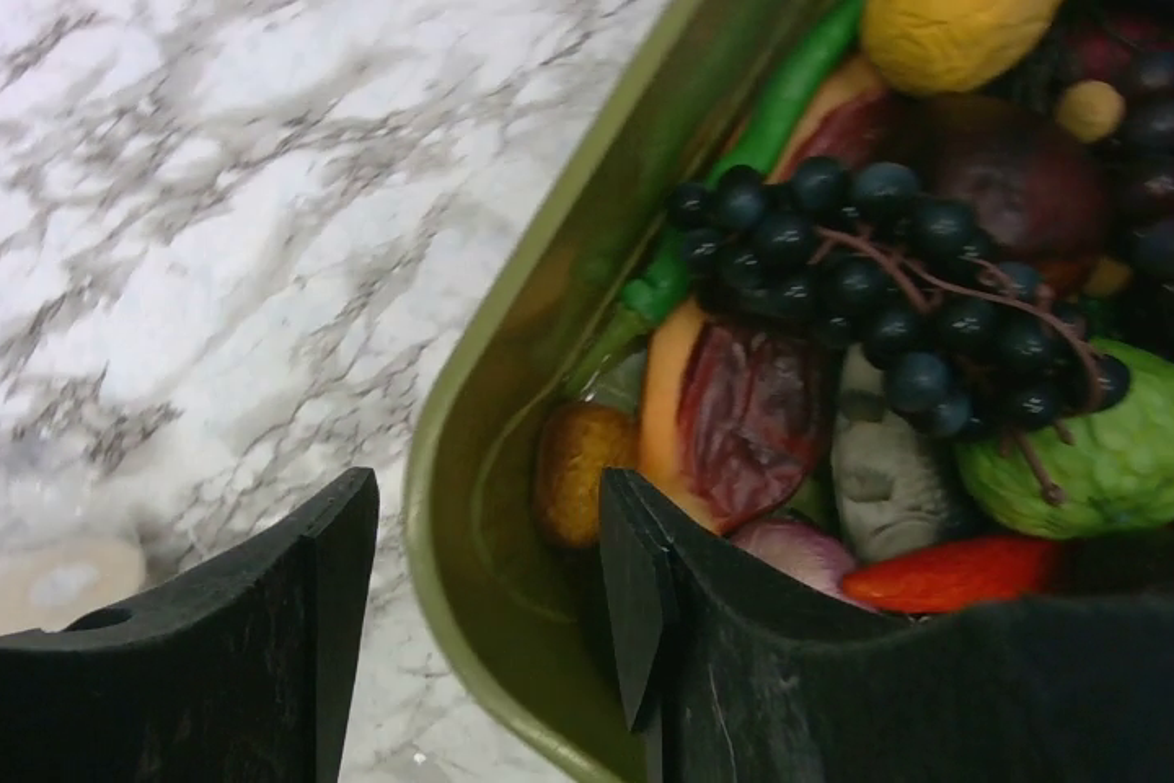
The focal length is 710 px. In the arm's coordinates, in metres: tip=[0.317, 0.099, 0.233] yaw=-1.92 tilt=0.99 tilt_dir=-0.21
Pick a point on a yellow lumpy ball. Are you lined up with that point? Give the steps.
Yellow lumpy ball: at (941, 44)
Where the gripper would land if lowered straight down: (575, 475)
Gap right in the picture: about 0.135 m
Gap up in the picture: about 0.149 m
Picture right, in the arm's axes = (cos(yaw), sin(yaw)) = (cos(-1.92), sin(-1.92)) = (-0.342, -0.940)
Picture up, in the arm's axes = (-sin(yaw), cos(yaw)) = (0.940, -0.342)
Move = gap right * picture right + gap up * picture up = 0.135 * (-0.342, -0.940) + 0.149 * (0.940, -0.342) = (0.094, -0.178) m
Goal = tip + move = (0.317, 0.099) + (0.094, -0.178) = (0.411, -0.079) m
Distance to move = sqrt(0.094^2 + (-0.178)^2) = 0.201 m
Lined up (within 0.02 m)? 0.201 >= 0.02, so no
